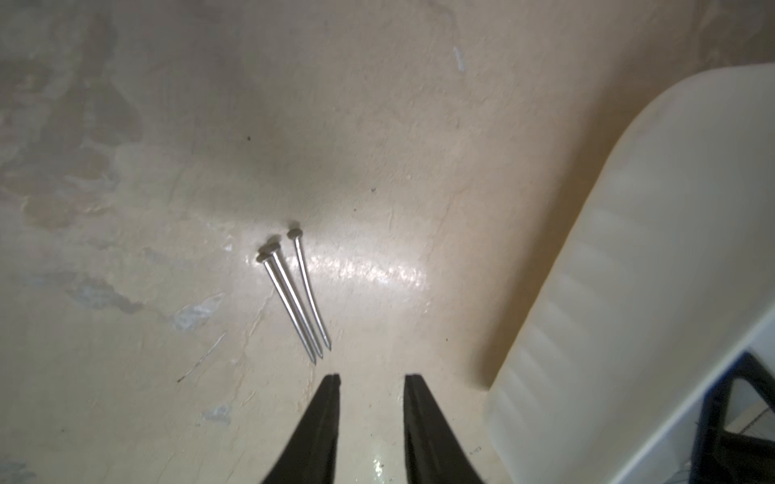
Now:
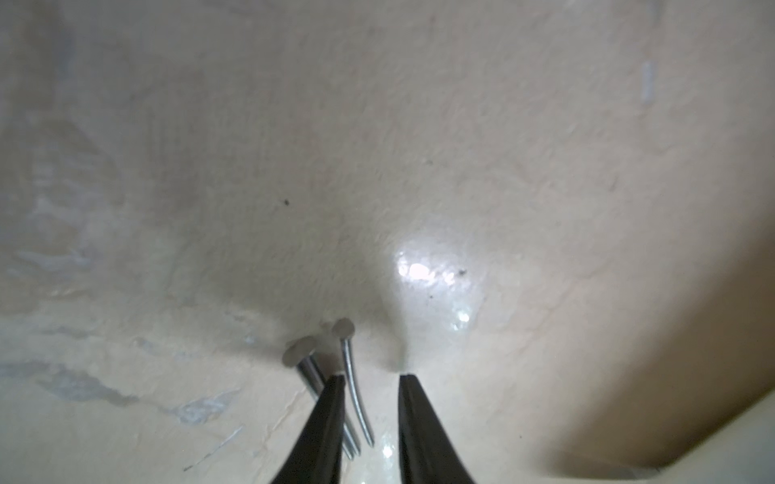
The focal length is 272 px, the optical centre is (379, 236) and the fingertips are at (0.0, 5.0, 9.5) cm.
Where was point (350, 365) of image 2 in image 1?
[304, 269]
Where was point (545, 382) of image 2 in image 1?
[453, 285]
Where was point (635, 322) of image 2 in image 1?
[503, 230]
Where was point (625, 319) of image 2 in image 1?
[495, 227]
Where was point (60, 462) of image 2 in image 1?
[75, 374]
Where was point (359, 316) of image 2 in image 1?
[306, 226]
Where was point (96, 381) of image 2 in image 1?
[111, 289]
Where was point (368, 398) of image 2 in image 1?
[321, 301]
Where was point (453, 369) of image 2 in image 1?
[382, 273]
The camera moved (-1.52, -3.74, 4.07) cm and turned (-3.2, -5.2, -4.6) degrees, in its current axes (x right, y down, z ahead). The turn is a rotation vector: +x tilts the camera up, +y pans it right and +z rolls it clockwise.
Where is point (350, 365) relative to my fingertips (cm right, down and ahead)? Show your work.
Match in image 1: (304, 269)
Lens distortion: small
With the camera's turn undone = (304, 269) rotated by (3.2, 5.2, 4.6) degrees = (329, 248)
Parallax in y = 248 - 365 = -117 px
Pixels from centre = 248 - 236 = 12 px
Depth = (focal length * move down - pixels from centre * move ahead) / parallax = (272 * (-3.74) - 12 * 4.07) / (-117) = (-1017.28 - 48.84) / (-117) = -1066.12 / (-117) = 9.1 cm
Right of the camera ~ -1.0 cm
Down from the camera ~ 4.1 cm
Offset = (right, down, depth) - fingertips = (-1.0, 4.1, 9.1) - (0.0, 5.0, 9.5) = (-1.0, -0.9, -0.4) cm
Between the fingers? maybe
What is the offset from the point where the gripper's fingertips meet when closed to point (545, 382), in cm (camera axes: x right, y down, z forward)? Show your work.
Match in image 1: (453, 285)
Lens distortion: small
With the camera's turn undone = (453, 285) rotated by (3.2, 5.2, 4.6) degrees = (476, 278)
Parallax in y = 278 - 382 = -104 px
Pixels from centre = 278 - 236 = 42 px
Depth = (focal length * move down - pixels from centre * move ahead) / parallax = (272 * (-3.74) - 42 * 4.07) / (-104) = (-1017.28 - 170.94) / (-104) = -1188.22 / (-104) = 11.4 cm
Right of the camera ~ 7.0 cm
Down from the camera ~ 5.8 cm
Offset = (right, down, depth) - fingertips = (7.0, 5.8, 11.4) - (0.0, 5.0, 9.5) = (7.0, 0.8, 1.9) cm
Between the fingers? no
